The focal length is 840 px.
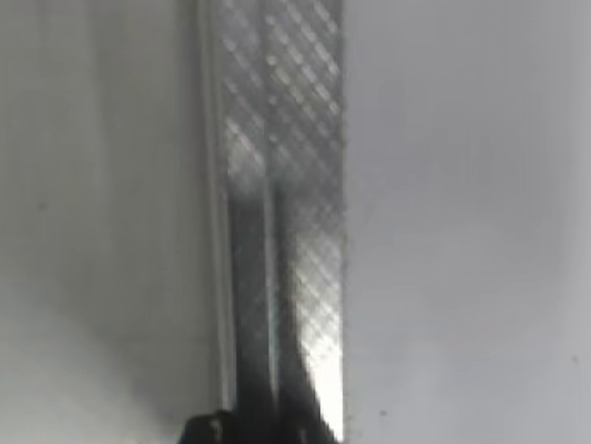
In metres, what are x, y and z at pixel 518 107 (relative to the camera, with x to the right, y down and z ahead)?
(0.029, -0.015, 0.115)

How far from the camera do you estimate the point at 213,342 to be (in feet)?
0.374

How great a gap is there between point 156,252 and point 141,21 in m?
0.029

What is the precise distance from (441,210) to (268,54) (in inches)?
1.26

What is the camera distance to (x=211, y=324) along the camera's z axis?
0.113m

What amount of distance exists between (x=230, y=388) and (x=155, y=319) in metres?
0.014

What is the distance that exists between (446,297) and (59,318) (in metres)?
0.053

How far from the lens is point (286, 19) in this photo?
0.101 m

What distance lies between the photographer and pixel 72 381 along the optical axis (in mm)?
113

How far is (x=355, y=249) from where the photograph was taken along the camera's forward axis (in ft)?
0.370

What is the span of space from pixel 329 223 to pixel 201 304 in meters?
0.020

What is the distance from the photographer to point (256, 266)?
107mm

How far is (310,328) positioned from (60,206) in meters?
0.036

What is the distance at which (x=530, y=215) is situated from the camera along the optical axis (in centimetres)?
11.8

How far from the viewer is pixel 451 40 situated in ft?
0.360

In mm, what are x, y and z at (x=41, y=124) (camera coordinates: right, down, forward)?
(-31, -12, 102)

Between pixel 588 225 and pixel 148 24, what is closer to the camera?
pixel 148 24

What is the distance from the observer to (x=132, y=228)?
0.107 metres

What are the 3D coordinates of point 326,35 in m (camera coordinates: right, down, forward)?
(0.004, -0.022, 0.102)
